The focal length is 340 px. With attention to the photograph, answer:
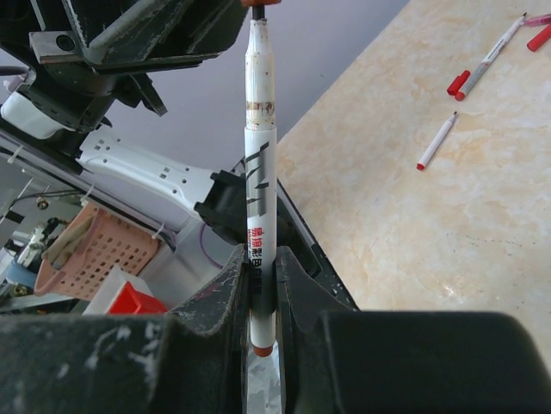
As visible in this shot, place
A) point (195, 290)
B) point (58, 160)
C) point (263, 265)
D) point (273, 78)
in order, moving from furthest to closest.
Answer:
1. point (195, 290)
2. point (58, 160)
3. point (263, 265)
4. point (273, 78)

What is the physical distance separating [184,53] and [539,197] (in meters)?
0.336

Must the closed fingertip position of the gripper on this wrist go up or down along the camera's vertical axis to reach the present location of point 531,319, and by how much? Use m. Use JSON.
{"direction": "down", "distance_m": 0.069}

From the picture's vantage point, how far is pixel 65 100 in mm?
240

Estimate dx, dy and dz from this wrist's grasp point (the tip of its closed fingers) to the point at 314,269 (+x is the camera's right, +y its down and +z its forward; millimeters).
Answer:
(56, 60, 304)

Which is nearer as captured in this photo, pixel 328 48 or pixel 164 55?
pixel 164 55

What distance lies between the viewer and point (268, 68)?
0.094m

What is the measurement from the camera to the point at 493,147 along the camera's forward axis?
367 millimetres

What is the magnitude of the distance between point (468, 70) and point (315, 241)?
0.310 metres

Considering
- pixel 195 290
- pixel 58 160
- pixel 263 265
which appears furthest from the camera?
pixel 195 290

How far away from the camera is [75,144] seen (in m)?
0.454

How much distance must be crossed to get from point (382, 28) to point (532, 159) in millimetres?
496

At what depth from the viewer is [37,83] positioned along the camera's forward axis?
23.1 cm

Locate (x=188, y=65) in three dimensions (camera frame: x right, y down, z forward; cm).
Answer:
(-4.0, -6.6, 15.5)

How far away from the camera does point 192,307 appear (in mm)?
86

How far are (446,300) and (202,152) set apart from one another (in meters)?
0.574

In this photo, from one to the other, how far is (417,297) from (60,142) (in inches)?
18.89

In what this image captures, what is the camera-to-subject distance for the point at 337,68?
72.1 cm

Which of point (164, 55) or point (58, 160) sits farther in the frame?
point (58, 160)

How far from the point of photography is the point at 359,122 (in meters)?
0.555

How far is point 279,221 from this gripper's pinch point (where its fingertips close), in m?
0.371

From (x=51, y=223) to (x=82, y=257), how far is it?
0.584 m

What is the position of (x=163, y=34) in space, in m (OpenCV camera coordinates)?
(-0.038, -0.059, 0.112)

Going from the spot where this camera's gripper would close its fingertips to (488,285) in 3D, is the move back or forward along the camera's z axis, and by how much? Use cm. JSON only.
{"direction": "forward", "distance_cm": 15.5}

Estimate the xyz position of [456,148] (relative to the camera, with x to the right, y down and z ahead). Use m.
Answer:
(0.216, -0.073, 0.399)

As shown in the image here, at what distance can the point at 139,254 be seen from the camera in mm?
820

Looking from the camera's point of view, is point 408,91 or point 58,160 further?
point 408,91
